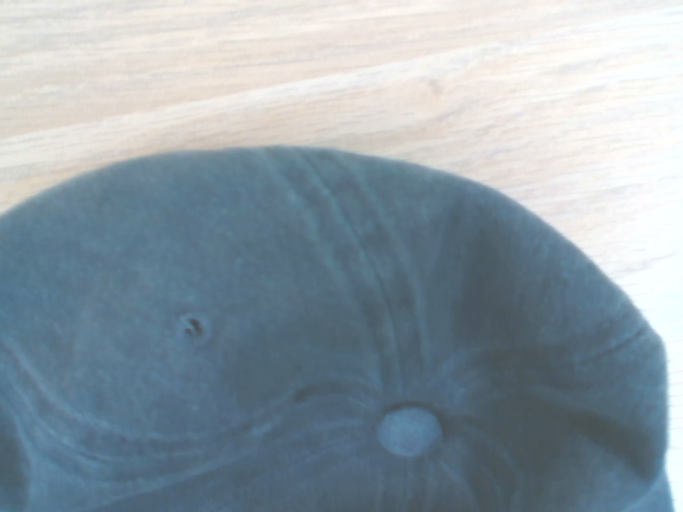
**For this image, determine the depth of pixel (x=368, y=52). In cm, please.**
20.2 cm

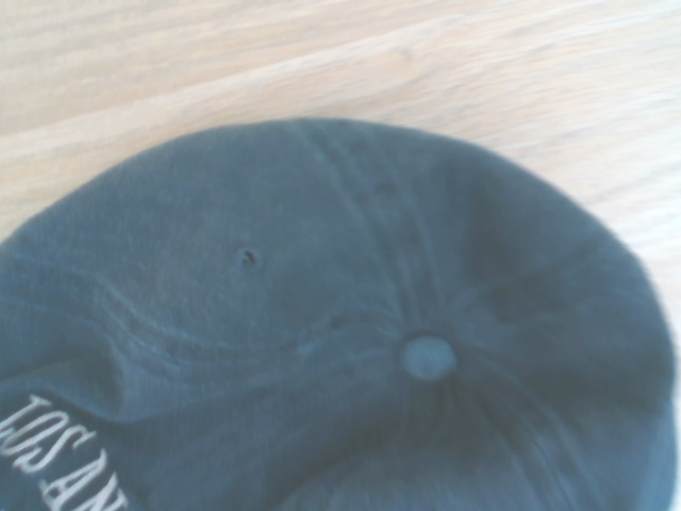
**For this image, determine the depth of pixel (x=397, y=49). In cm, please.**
23.2 cm

